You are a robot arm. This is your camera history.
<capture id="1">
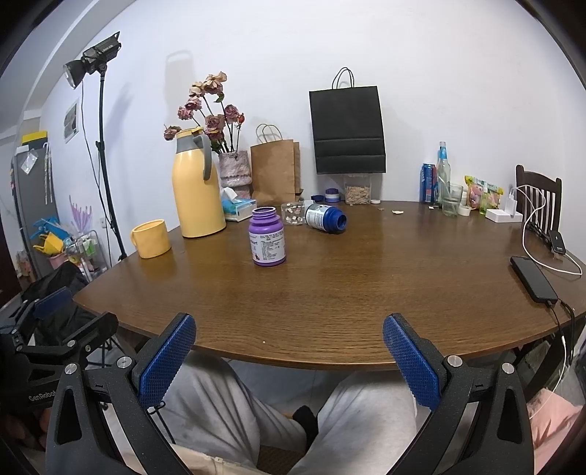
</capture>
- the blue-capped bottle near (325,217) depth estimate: 51.0 centimeters
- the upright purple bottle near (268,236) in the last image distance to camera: 38.0 centimeters
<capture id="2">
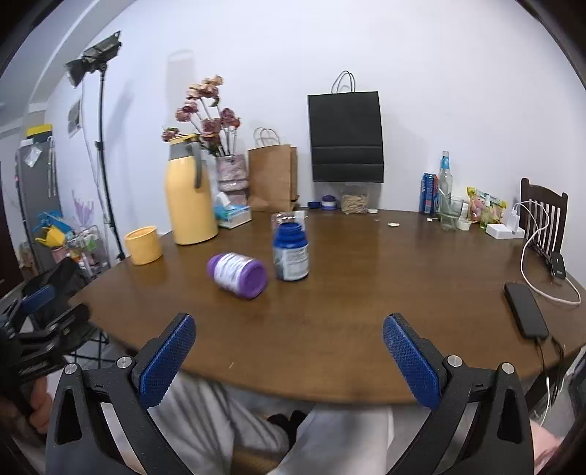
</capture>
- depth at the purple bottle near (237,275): 33.1 centimeters
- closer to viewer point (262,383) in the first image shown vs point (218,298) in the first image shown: point (218,298) in the first image shown
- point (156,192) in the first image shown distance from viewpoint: 105.9 centimeters
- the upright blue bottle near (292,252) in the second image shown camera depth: 37.3 centimeters
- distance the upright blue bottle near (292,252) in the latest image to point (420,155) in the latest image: 70.2 centimeters
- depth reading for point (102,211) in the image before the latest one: 125.0 centimeters
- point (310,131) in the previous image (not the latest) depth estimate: 80.4 centimeters
